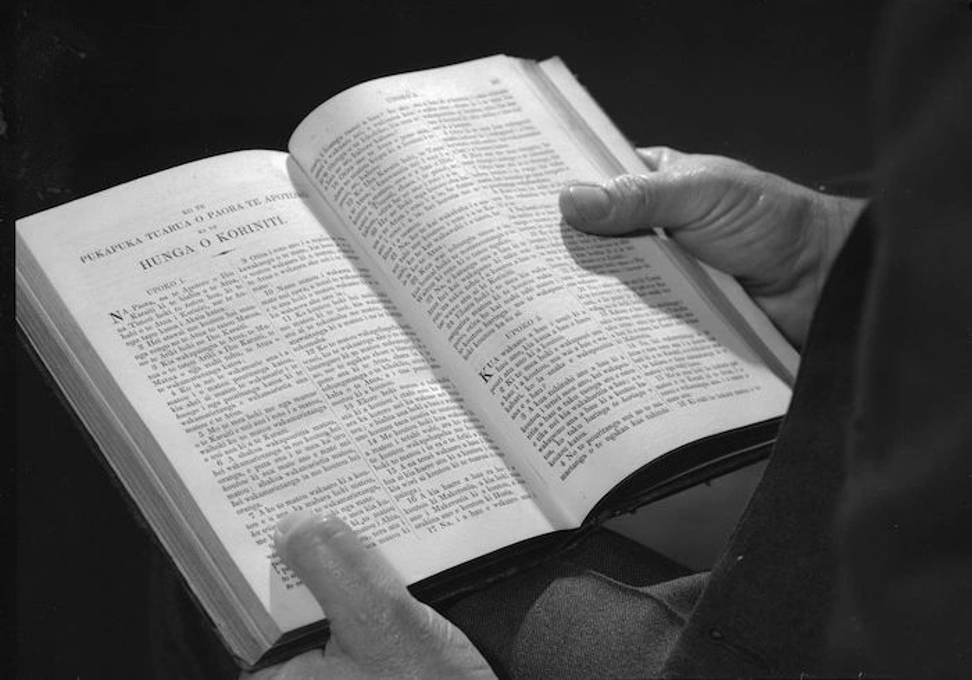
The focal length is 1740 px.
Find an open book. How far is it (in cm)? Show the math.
Pixel: (395, 340)
Edges: (39, 357), (778, 335)
Apparent span = √((778 - 39)² + (357 - 335)²) = 739 px
Physical span ≈ 27.9 cm
Distance = focal length × physical span / apparent span = 1740 × 27.9 / 739 = 65.7 cm
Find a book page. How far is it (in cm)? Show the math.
Pixel: (268, 376)
Edges: (77, 201), (468, 559)
Apparent span = √((468 - 77)² + (559 - 201)²) = 530 px
Physical span ≈ 19.6 cm
Distance = focal length × physical span / apparent span = 1740 × 19.6 / 530 = 64.3 cm
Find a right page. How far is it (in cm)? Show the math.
Pixel: (531, 274)
Edges: (360, 86), (685, 440)
Apparent span = √((685 - 360)² + (440 - 86)²) = 481 px
Physical span ≈ 18.9 cm
Distance = focal length × physical span / apparent span = 1740 × 18.9 / 481 = 68.4 cm
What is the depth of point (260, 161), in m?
0.704
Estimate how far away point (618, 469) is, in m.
0.636
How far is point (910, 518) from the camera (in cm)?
62.4
